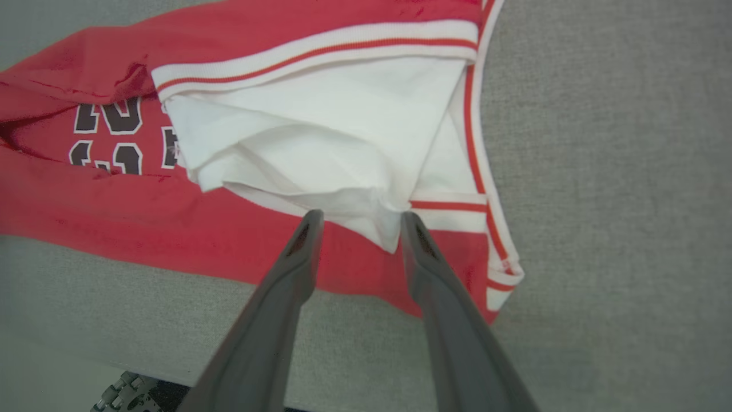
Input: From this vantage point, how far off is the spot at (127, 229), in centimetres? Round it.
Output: Looks like 18 cm.
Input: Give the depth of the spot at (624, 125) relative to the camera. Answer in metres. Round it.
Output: 0.12 m.
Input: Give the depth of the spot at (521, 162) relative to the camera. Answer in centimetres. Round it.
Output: Somewhere near 13 cm.
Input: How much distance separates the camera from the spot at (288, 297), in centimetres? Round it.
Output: It's about 7 cm away.
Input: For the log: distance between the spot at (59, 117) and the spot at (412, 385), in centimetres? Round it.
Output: 31 cm or so.
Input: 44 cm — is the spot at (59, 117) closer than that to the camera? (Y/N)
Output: Y
